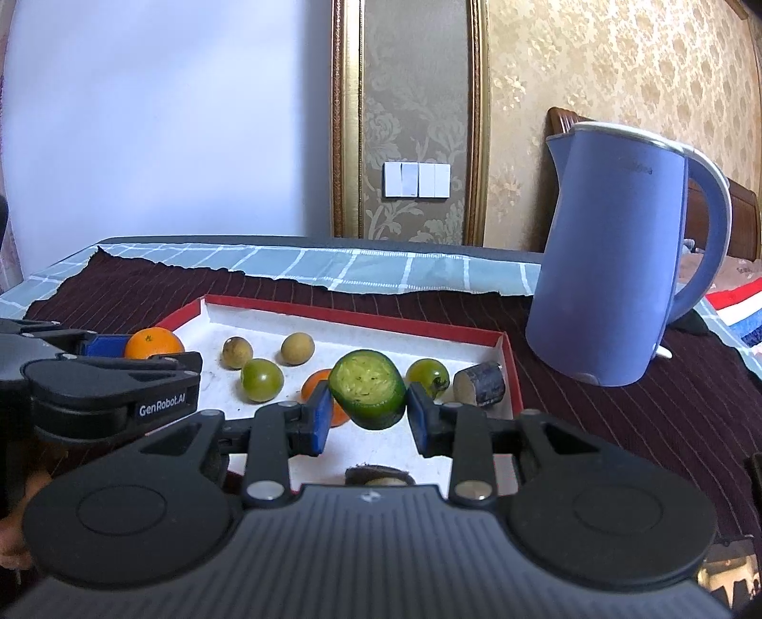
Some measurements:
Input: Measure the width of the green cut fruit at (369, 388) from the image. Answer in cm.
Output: Best guess: 2.6 centimeters.
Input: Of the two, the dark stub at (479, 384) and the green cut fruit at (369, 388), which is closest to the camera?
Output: the green cut fruit
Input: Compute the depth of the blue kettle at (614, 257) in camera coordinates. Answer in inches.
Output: 9.6 inches or so.
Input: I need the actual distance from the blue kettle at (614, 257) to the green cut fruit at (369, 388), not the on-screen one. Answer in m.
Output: That's roughly 0.244 meters.
